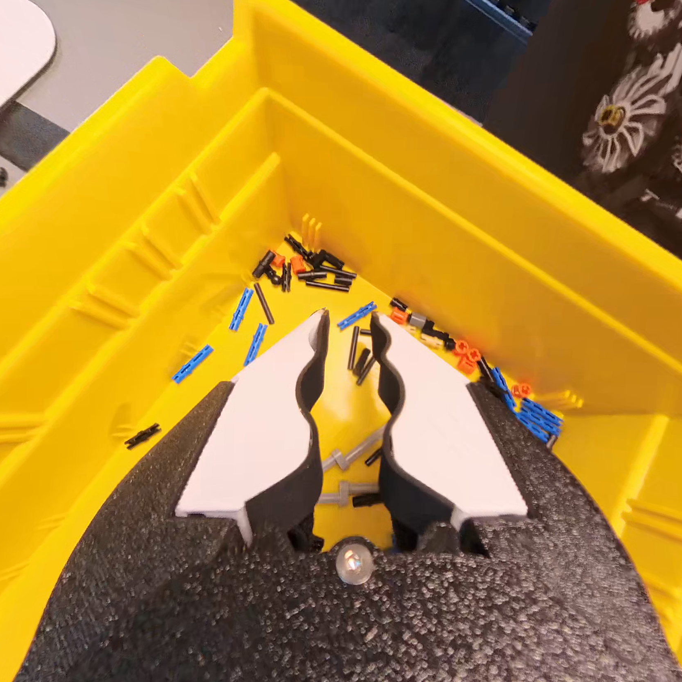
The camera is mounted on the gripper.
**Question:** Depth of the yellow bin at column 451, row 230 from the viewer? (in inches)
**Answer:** Maybe 4.7 in.

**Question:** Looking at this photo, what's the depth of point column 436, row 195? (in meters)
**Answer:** 0.113 m or so.

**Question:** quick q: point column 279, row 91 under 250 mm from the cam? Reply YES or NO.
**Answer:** YES

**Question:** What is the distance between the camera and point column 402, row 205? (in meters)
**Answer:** That's 0.124 m.

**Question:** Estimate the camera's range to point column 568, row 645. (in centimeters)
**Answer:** Estimated at 4.1 cm.

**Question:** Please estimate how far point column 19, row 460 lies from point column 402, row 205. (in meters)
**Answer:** Estimated: 0.159 m.

